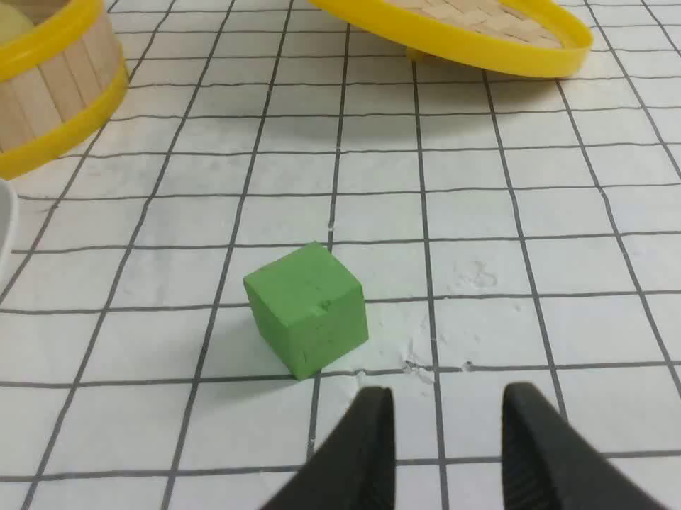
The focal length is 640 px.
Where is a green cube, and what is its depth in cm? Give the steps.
Location: (306, 309)
Edges: (279, 259), (341, 356)
Apparent size = √((341 - 279)² + (356 - 259)²) = 115 px
Real size ≈ 4.7 cm
Depth = focal length × real size / apparent size = 640 × 4.7 / 115 = 26.2 cm
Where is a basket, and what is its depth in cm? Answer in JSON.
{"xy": [31, 93], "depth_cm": 34.8}
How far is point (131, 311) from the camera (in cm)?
28.7
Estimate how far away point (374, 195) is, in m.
0.34
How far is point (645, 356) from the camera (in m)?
0.27
